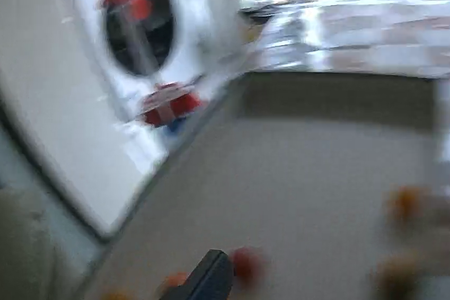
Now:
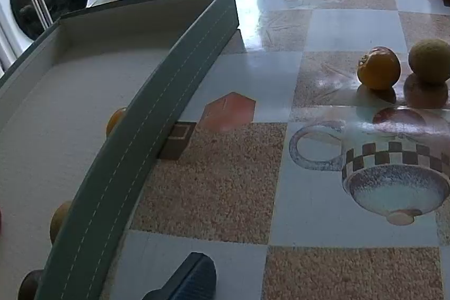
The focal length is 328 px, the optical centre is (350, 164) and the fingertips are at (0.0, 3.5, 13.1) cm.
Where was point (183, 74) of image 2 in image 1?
[434, 159]
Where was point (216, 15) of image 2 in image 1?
[439, 107]
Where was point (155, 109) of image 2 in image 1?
[435, 187]
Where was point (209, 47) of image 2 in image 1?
[435, 135]
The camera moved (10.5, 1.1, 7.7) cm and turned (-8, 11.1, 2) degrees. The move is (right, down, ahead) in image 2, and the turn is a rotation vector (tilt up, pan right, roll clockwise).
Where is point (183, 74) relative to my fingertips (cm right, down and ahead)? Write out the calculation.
In image 1: (434, 159)
Lens distortion: too large to triangulate
Estimated depth ≈ 15.7 cm
Right of the camera ≈ -9.1 cm
Down from the camera ≈ -4.9 cm
From the fingertips = (right, down, depth) − fingertips = (-9.1, -4.9, 15.7) − (0.0, 3.5, 13.1) = (-9.1, -8.4, 2.6) cm
Would the fingertips close on that exact spot? no
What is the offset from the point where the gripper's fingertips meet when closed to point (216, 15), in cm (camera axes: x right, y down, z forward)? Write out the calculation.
In image 1: (439, 107)
Lens distortion: too large to triangulate
Estimated depth ≈ 18.0 cm
Right of the camera ≈ -8.5 cm
Down from the camera ≈ -9.5 cm
From the fingertips = (right, down, depth) − fingertips = (-8.5, -9.5, 18.0) − (0.0, 3.5, 13.1) = (-8.5, -13.0, 4.9) cm
Would the fingertips close on that exact spot? no
